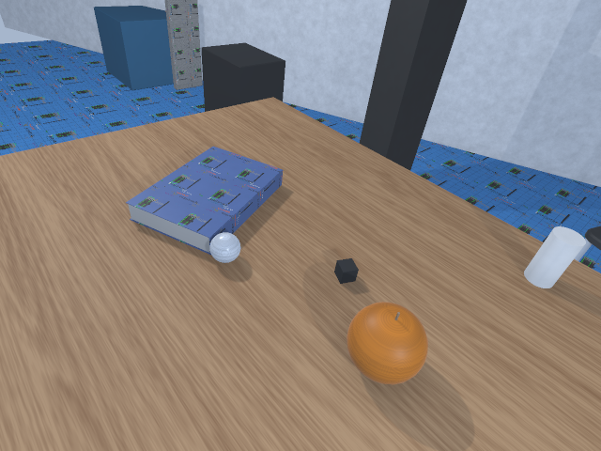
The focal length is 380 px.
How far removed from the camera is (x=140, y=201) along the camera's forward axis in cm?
53.3

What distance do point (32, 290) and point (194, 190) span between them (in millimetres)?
239

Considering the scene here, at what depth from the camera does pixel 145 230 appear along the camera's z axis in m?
0.533

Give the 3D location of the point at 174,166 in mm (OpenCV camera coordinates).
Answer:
(-226, -105, 670)

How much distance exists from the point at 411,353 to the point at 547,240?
293 mm

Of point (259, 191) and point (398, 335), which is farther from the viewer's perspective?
point (259, 191)

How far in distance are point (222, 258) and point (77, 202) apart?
0.262 meters

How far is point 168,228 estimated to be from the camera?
521 mm

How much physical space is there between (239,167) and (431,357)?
0.408 m

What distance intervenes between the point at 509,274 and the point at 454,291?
103 mm

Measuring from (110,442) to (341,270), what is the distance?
0.299m

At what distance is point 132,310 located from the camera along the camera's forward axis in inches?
16.81

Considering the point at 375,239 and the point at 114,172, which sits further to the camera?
the point at 114,172

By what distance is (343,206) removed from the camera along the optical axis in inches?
24.82

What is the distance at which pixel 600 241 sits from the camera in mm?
1288

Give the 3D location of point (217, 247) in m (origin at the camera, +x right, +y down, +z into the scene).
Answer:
(-0.105, 0.028, 0.475)

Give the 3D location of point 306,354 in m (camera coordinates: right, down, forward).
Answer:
(0.007, 0.140, 0.407)

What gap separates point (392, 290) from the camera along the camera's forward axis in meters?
0.493

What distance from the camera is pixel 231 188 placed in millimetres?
582

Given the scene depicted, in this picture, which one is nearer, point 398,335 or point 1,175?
point 398,335

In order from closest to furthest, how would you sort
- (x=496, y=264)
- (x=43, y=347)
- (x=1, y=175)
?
(x=43, y=347) < (x=496, y=264) < (x=1, y=175)

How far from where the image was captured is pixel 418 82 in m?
1.673

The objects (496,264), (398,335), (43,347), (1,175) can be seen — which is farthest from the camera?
(1,175)
